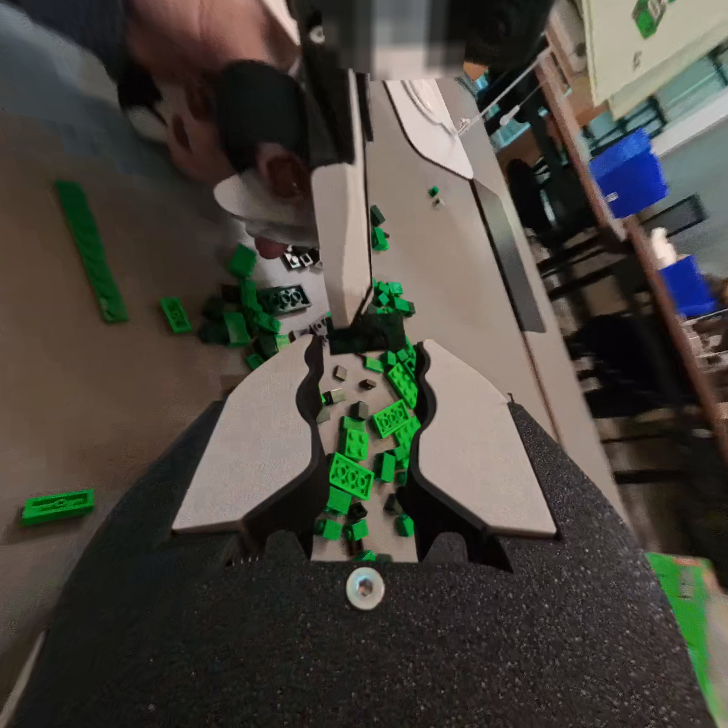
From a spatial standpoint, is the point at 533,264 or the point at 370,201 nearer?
the point at 370,201

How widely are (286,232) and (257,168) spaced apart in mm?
28

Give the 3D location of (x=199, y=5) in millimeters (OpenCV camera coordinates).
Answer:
(-54, -117, 107)

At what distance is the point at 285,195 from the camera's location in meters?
0.121

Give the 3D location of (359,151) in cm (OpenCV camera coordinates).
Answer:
(-0.2, -7.7, 11.8)

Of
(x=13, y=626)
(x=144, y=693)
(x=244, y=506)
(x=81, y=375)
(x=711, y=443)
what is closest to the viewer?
(x=144, y=693)

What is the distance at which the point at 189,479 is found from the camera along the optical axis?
7.0 centimetres

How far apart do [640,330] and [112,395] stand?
1.706 meters

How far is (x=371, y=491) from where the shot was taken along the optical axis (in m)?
0.194

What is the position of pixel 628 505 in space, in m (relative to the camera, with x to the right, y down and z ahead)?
(2.341, 1.248, 2.805)

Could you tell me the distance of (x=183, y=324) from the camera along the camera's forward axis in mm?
151

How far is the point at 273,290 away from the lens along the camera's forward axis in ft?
0.618

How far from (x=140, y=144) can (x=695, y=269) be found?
1803 mm

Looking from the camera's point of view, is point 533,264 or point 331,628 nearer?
point 331,628

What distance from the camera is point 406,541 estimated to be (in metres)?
0.199

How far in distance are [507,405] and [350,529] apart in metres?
0.119

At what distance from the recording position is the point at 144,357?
0.138 meters

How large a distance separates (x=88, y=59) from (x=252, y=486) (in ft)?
0.759

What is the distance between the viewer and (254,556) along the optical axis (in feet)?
0.216

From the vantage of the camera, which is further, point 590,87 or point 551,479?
point 590,87

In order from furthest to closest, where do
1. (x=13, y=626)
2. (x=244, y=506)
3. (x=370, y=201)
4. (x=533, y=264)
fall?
(x=533, y=264)
(x=370, y=201)
(x=13, y=626)
(x=244, y=506)

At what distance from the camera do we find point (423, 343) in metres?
0.120

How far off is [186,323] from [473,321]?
0.940 ft
